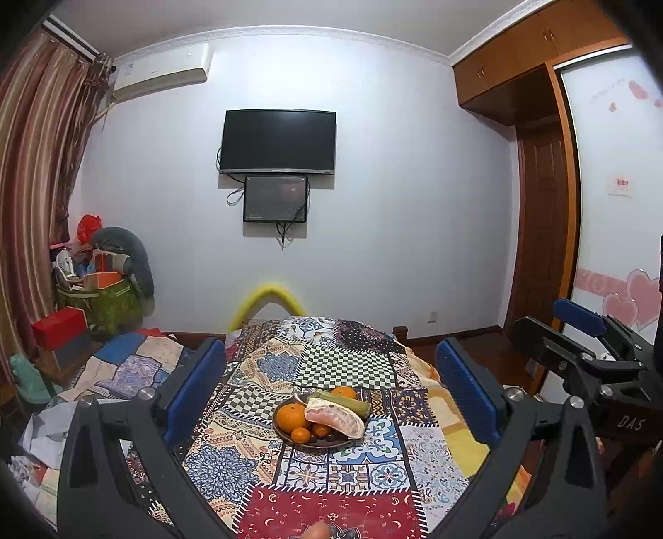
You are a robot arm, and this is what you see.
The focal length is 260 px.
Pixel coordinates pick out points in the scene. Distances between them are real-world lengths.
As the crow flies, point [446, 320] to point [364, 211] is 1.15 m.
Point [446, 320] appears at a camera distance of 1.96 m.
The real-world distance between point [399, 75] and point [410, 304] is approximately 1.79 m.
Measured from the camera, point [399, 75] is 1.50 m away.
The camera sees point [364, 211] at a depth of 1.66 m.
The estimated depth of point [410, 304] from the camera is 1.86 m.
